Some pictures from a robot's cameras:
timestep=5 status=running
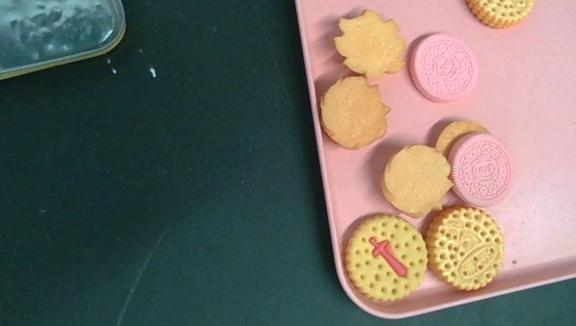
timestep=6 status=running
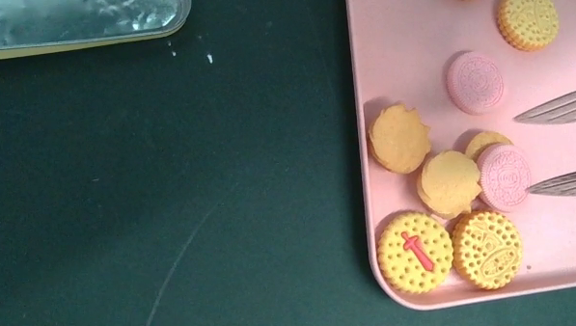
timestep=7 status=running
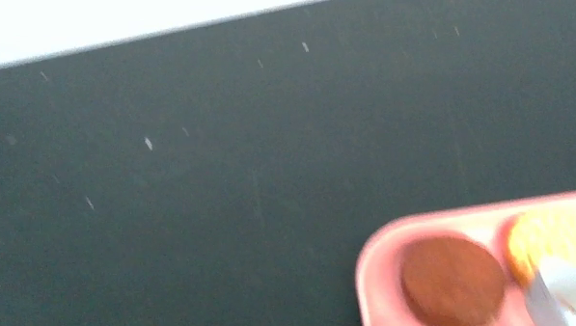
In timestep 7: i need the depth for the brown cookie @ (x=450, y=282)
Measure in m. 0.174 m.
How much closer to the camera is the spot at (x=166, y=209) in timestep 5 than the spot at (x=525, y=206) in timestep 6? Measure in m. 0.037 m.
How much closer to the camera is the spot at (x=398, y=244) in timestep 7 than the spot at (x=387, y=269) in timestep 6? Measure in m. 0.042 m.
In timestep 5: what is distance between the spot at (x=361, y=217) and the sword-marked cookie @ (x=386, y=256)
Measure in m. 0.026 m.
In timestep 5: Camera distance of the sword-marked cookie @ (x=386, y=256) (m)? 0.235 m.
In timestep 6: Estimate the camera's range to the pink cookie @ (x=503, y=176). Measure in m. 0.260 m.
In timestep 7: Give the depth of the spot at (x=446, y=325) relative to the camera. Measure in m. 0.169 m.
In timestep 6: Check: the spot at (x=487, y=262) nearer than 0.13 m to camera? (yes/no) No.
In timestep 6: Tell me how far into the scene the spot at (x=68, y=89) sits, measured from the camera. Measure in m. 0.237 m.
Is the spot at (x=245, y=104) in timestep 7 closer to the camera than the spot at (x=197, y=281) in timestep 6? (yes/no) No.
